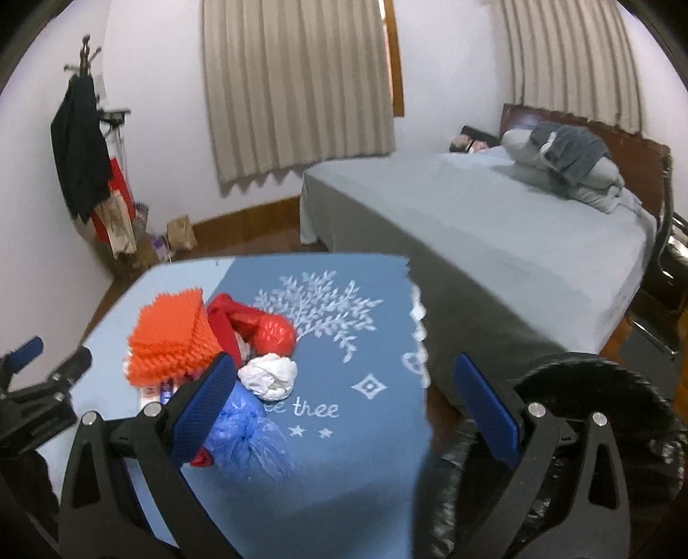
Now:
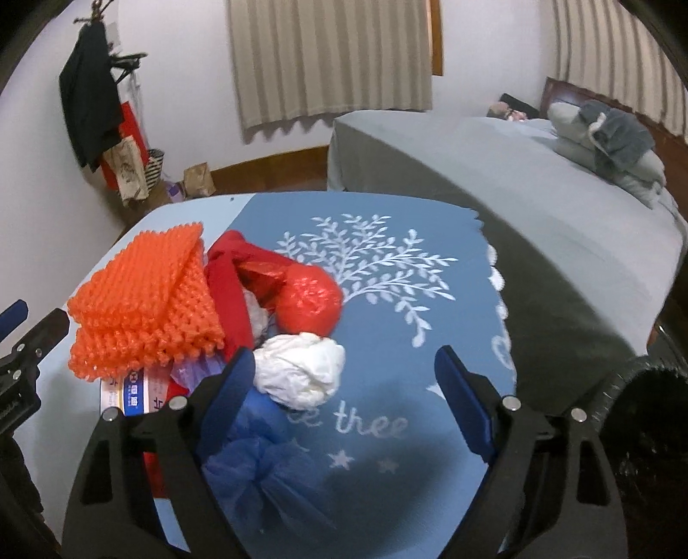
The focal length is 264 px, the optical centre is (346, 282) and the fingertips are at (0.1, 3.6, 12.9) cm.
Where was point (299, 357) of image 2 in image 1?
[267, 366]
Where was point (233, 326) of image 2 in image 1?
[229, 352]
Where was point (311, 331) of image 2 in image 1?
[274, 352]
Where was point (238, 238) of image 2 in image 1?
[227, 298]
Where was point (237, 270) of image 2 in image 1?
[229, 319]
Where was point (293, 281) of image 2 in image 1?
[263, 325]
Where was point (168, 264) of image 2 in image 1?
[185, 315]
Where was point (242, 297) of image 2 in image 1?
[233, 336]
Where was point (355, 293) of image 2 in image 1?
[307, 331]
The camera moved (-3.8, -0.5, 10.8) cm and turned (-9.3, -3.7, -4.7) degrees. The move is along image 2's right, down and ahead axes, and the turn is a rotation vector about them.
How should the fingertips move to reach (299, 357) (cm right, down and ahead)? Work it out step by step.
Same point in image 1: (267, 366)
Lens distortion: too large to triangulate
Estimated depth: about 12.8 cm
Right of the camera: about -2.3 cm
Down from the camera: about 3.8 cm
Offset = (right, down, depth) - fingertips = (-2.3, 3.8, 12.8) - (0.1, 3.6, 12.9) = (-2.4, 0.2, -0.1) cm
Between the fingers? maybe
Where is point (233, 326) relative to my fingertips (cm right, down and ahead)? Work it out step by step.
Same point in image 1: (229, 352)
Lens distortion: too large to triangulate
Estimated depth: about 14.1 cm
Right of the camera: about -6.5 cm
Down from the camera: about 2.5 cm
Offset = (right, down, depth) - fingertips = (-6.5, 2.5, 14.1) - (0.1, 3.6, 12.9) = (-6.6, -1.1, 1.2) cm
Between the fingers? no
